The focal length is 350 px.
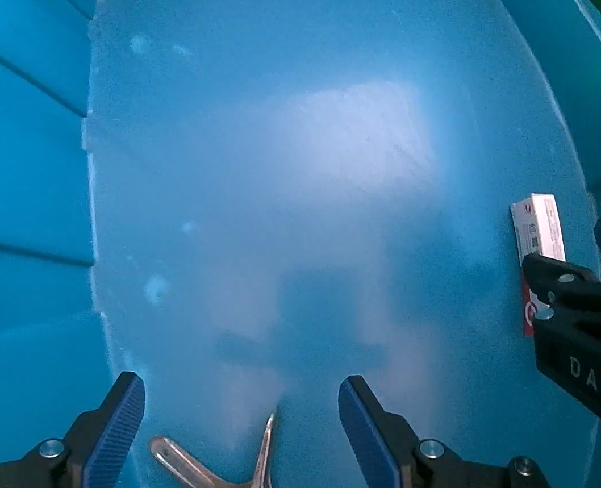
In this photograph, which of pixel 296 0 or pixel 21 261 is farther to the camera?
pixel 296 0

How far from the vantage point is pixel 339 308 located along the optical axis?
6.24 inches

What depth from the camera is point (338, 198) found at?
6.46 inches

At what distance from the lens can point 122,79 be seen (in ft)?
0.582

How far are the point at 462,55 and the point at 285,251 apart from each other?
6.31 inches

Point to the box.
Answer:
(541,234)

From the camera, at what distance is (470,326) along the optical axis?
0.155m

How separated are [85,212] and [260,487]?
6.78 inches

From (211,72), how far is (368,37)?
9.2 cm

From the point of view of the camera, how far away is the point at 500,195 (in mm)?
161

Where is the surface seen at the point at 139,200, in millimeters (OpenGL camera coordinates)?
(-82, 24, -167)

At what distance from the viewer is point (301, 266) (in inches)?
6.32

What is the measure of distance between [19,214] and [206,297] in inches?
3.85

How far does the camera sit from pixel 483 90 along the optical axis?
168 millimetres

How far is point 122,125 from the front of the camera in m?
0.173

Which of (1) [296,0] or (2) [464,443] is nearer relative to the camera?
(2) [464,443]

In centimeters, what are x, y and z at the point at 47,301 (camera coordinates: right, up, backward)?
(-11.3, -2.3, -12.5)
